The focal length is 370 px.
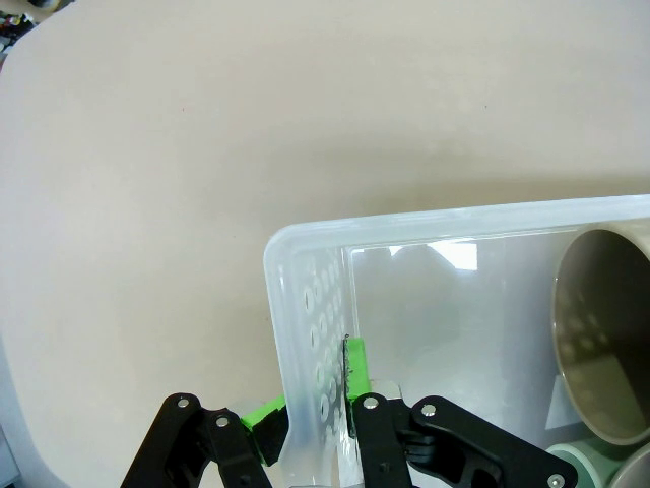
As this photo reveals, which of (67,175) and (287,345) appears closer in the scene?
(287,345)

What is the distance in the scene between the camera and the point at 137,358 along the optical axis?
0.783 feet

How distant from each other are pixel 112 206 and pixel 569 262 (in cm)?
28.7

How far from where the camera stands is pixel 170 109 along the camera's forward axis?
0.22 metres

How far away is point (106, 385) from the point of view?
24.8 centimetres

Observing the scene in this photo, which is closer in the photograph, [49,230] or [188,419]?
[188,419]

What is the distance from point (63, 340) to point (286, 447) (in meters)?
0.25

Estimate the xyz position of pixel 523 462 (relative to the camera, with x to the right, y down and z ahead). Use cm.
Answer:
(5.4, 5.5, 7.4)

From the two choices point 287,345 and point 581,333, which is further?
point 581,333

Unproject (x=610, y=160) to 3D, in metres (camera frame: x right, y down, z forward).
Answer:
(0.183, -0.057, 0.173)

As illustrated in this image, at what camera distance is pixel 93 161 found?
231 millimetres

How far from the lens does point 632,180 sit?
17.0cm

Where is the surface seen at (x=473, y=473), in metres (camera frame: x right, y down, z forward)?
(0.044, 0.063, 0.085)

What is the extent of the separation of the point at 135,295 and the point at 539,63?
1.000 feet

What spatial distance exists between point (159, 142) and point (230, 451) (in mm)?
198

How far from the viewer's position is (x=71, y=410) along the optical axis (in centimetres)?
26.2

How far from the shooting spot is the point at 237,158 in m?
0.21

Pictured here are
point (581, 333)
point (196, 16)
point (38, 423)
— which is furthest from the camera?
point (38, 423)

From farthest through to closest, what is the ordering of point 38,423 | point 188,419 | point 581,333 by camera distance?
point 38,423 > point 581,333 > point 188,419

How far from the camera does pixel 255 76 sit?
20.5 centimetres

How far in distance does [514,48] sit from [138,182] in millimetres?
256

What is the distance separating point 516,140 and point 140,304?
0.26 m

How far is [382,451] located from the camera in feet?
0.28
